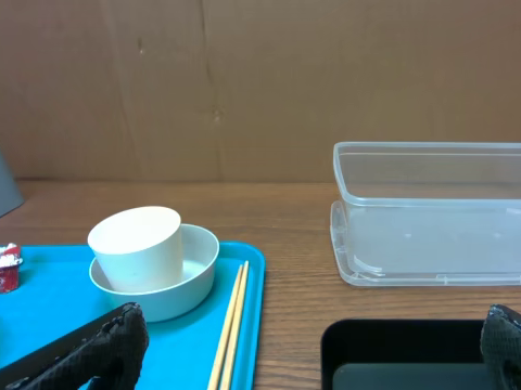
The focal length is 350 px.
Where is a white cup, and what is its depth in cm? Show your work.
Location: (134, 239)
Edges: (133, 209), (138, 291)
Apparent span = √((138 − 133)² + (291 − 209)²) = 82 px
Actual span ≈ 7.9 cm
Distance = focal length × actual span ÷ apparent span = 350 × 7.9 ÷ 82 = 33.7 cm
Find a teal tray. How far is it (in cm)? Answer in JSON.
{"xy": [29, 315], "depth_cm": 33.9}
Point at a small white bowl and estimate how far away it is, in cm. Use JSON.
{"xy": [167, 302], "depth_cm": 32.2}
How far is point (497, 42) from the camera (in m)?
0.54
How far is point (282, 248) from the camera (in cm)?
45.2
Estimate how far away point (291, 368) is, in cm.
29.2
